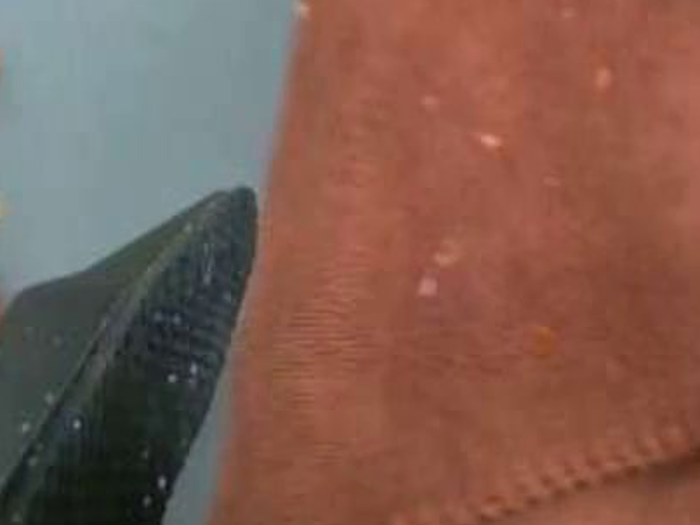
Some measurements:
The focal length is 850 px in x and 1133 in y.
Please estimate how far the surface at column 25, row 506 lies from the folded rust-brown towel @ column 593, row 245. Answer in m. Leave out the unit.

0.112

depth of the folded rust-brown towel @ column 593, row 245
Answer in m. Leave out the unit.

0.162

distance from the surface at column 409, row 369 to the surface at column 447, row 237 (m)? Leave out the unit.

0.023

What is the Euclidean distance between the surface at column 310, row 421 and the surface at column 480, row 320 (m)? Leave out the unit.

0.034

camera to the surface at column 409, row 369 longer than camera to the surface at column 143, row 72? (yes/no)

No.

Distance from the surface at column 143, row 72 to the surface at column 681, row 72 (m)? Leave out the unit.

0.132

